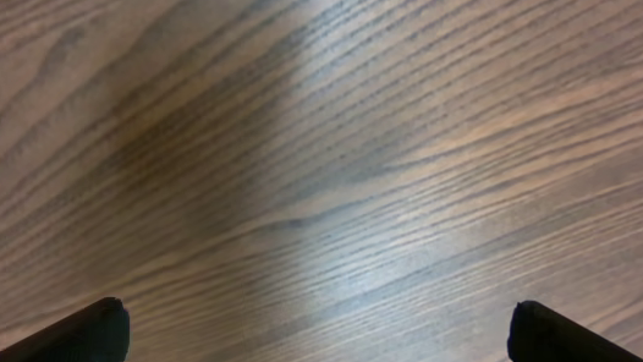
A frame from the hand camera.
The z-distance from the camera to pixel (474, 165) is 22 cm.
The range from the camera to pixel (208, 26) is 18 cm.
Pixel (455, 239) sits 24 cm from the camera.
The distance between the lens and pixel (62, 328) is 7 cm.
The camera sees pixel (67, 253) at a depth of 21 cm.
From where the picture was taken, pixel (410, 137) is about 21 cm away.
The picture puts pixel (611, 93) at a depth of 21 cm.
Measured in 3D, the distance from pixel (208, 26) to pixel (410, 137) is 11 cm.
